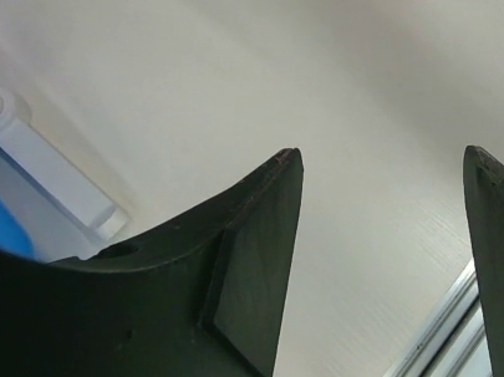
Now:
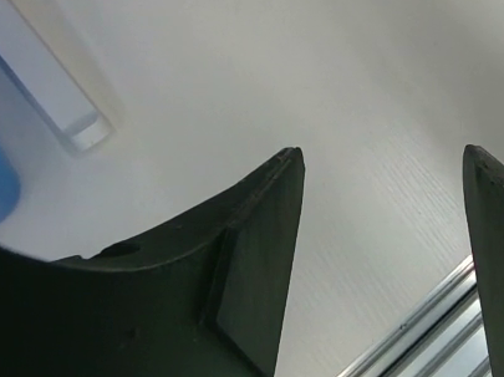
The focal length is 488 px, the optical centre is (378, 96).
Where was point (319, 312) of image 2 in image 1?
[337, 346]
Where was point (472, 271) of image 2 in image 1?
[475, 280]
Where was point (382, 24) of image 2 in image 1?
[350, 78]
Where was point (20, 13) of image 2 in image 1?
[40, 134]
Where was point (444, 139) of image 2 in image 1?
[424, 167]
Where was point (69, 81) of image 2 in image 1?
[87, 182]
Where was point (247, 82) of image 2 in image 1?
[239, 153]
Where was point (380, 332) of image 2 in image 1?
[396, 354]
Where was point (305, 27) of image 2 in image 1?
[283, 95]
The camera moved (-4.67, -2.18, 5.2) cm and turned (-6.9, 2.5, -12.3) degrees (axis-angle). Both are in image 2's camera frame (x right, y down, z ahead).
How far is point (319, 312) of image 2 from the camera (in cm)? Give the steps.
Match in image 1: (337, 346)
Lens distortion: small
Without the rotation = (337, 346) rotated by (6.9, -2.5, 12.3) degrees = (274, 262)
Disparity in y = 262 - 312 = -50 px
Pixels from centre = 262 - 96 = 166 px
Depth = (focal length · move down - pixels from centre · move ahead) / disparity = (488 · (-2.18) - 166 · 5.2) / (-50) = (-1063.84 - 863.2) / (-50) = -1927.04 / (-50) = 38.5 cm
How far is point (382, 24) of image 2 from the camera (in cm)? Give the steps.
Match in image 1: (350, 78)
Lens distortion: small
Without the rotation = (350, 78) rotated by (6.9, -2.5, 12.3) degrees = (339, 11)
Disparity in x = 339 - 382 = -43 px
Pixels from centre = 339 - 378 = -39 px
Depth = (focal length · move right - pixels from centre · move ahead) / disparity = (488 · (-4.67) - (-39) · 5.2) / (-43) = (-2278.96 - (-202.8)) / (-43) = -2076.16 / (-43) = 48.3 cm
